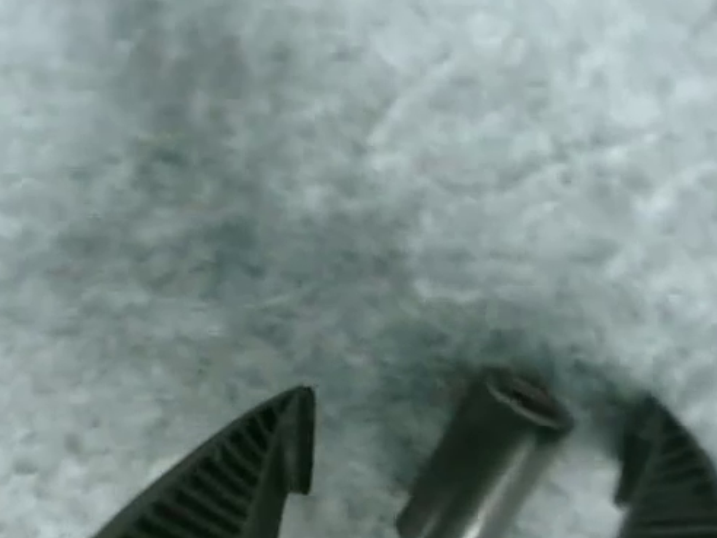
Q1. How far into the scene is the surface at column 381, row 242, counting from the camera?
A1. 12.5 cm

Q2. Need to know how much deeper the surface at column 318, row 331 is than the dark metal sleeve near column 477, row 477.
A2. 2.0 cm

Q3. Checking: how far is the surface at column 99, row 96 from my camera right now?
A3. 13.8 cm

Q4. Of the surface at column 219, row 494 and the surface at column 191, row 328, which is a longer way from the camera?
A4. the surface at column 191, row 328

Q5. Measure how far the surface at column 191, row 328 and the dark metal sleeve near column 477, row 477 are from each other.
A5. 6.6 cm

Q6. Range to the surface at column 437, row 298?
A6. 12.3 cm

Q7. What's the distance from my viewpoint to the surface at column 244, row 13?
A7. 12.8 cm

